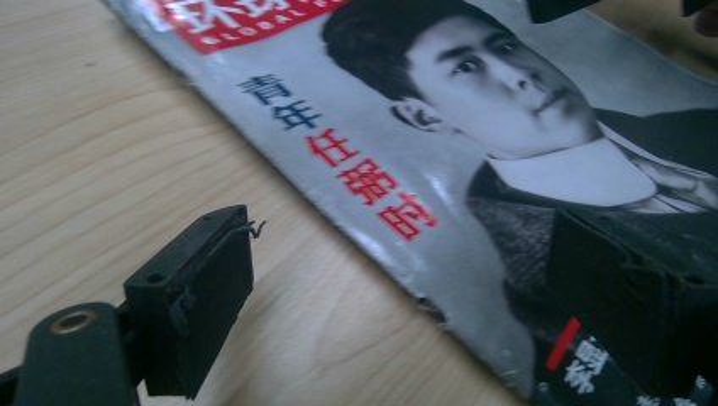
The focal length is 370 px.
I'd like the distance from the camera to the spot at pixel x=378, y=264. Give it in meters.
0.119 m
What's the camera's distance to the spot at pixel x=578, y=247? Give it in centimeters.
7.9 cm
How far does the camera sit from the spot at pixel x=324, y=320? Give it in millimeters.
110 mm
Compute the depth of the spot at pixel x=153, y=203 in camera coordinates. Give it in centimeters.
12.5 cm
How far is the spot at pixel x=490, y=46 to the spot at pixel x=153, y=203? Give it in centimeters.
17.5 cm
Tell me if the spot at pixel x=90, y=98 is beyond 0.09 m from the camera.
yes
